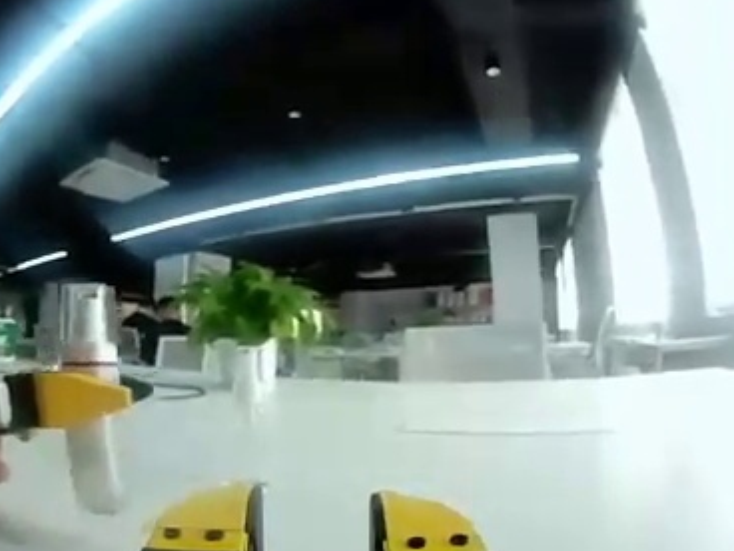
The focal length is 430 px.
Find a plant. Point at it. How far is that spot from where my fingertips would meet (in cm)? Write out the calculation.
Where the fingertips would meet: pixel (368, 464), depth ≈ 12.8 cm
Plant: pixel (248, 306), depth ≈ 95.4 cm
Forward = object depth - fingertip depth = 95.4 - 12.8 = 82.6 cm
Right of the fingertips ≈ -20.5 cm
Down from the fingertips ≈ -2.2 cm
Distance = √(forward² + right² + down²) = √(82.6² + (-20.5)² + (-2.2)²) = 85.1 cm
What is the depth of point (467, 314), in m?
4.983
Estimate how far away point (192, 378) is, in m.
1.271
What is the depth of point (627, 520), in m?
0.200
